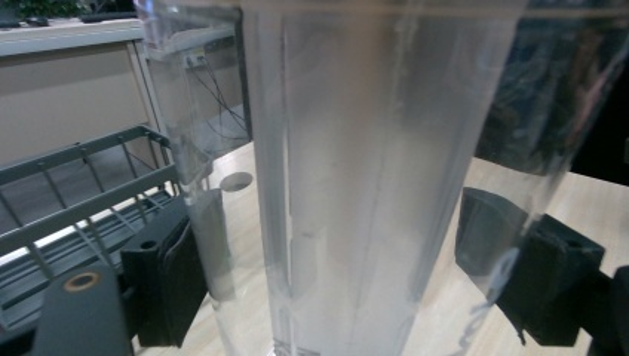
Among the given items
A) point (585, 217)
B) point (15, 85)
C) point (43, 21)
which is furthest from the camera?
point (43, 21)

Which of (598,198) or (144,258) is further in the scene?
(598,198)

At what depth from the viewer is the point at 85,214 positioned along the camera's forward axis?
0.18 m

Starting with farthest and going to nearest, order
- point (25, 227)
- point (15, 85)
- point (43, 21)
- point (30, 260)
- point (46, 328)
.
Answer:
point (43, 21) → point (15, 85) → point (30, 260) → point (25, 227) → point (46, 328)

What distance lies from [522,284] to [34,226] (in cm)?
21.3

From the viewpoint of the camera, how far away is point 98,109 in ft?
4.55

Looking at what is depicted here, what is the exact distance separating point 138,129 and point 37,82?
1346 mm

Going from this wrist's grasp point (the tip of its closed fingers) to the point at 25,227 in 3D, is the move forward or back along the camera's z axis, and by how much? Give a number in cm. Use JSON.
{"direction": "forward", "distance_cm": 5.0}

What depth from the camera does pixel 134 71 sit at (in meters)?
1.44

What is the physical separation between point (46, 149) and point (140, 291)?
1.63 metres

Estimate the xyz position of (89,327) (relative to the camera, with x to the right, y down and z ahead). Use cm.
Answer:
(-3.6, 2.4, 5.1)

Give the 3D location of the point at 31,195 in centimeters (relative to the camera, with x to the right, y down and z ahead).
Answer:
(-144.6, 8.6, 163.3)

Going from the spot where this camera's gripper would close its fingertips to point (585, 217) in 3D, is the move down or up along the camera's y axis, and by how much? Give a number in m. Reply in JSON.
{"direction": "down", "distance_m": 0.030}

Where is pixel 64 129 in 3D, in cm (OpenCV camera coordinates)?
(-103.6, -20.1, 132.2)

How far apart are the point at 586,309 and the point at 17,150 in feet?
5.55

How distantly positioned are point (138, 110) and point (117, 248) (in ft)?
4.85

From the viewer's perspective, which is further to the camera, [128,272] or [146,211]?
[146,211]

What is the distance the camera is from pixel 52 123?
1.29 meters

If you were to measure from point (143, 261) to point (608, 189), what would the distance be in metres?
0.45

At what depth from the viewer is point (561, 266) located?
6.4cm

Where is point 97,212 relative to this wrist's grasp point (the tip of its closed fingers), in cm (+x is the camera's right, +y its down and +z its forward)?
(-13.4, 1.2, 6.9)

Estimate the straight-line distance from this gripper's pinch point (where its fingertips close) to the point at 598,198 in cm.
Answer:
36.3

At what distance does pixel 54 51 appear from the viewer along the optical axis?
1230 mm

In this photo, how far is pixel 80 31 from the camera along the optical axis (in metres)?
1.28

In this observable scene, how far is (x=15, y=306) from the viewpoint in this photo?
204 millimetres

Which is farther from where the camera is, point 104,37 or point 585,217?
point 104,37

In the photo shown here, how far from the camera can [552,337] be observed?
0.232 feet
